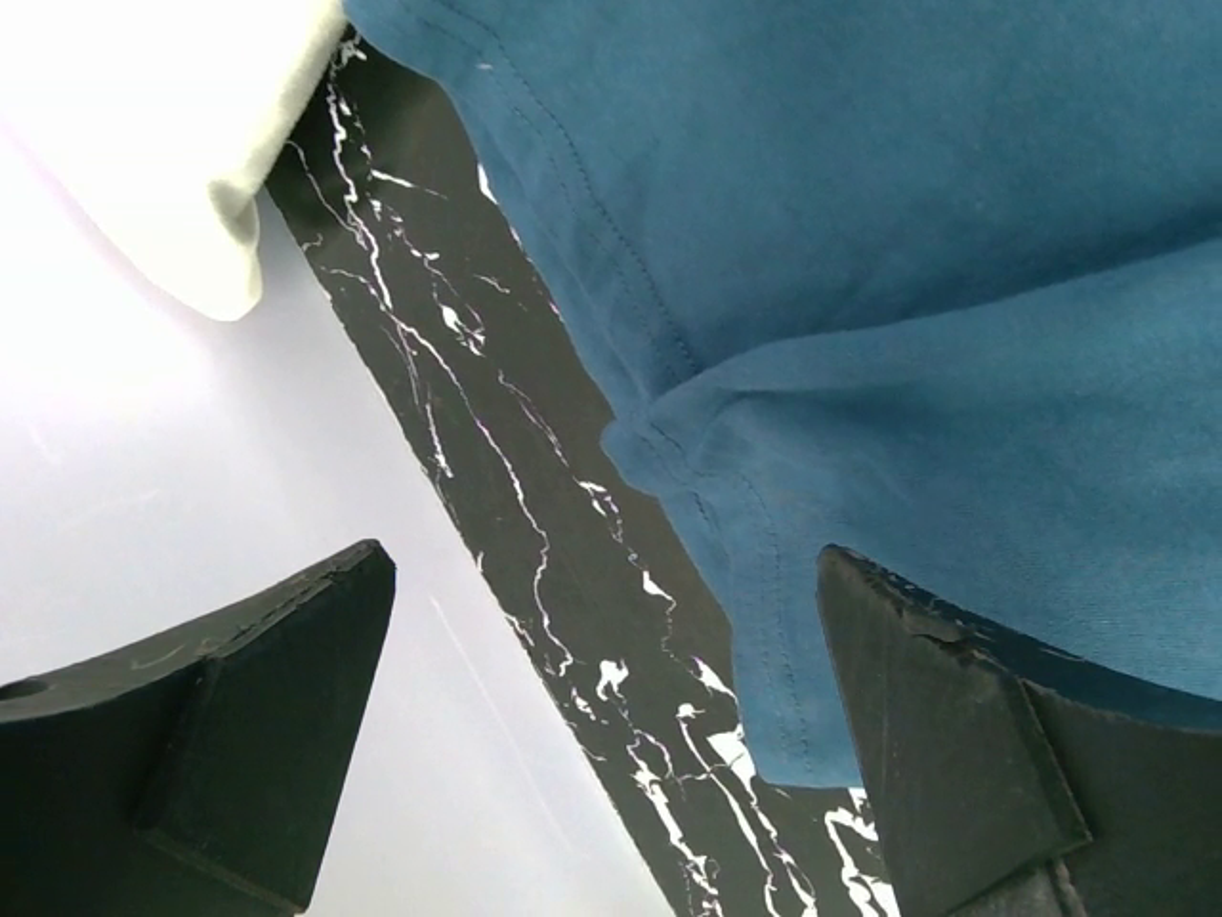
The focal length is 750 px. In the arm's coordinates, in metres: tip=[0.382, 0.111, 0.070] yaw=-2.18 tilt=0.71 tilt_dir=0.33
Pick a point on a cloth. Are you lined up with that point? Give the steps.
Cloth: pixel (875, 256)
Going straight down, the gripper lands at: (710, 478)
Gap right in the picture: about 0.028 m
Gap up in the picture: about 0.055 m
Picture right, in the arm's axes = (cos(yaw), sin(yaw)) = (cos(-2.18), sin(-2.18)) = (-0.572, -0.820)
Picture up, in the arm's axes = (-sin(yaw), cos(yaw)) = (0.820, -0.572)
Move = gap right * picture right + gap up * picture up = 0.028 * (-0.572, -0.820) + 0.055 * (0.820, -0.572) = (0.029, -0.054) m
New position = tip + move = (0.382, 0.111) + (0.029, -0.054) = (0.411, 0.057) m
Distance to move = sqrt(0.029^2 + (-0.054)^2) = 0.061 m
Lined up (within 0.02 m)? 0.061 >= 0.02, so no
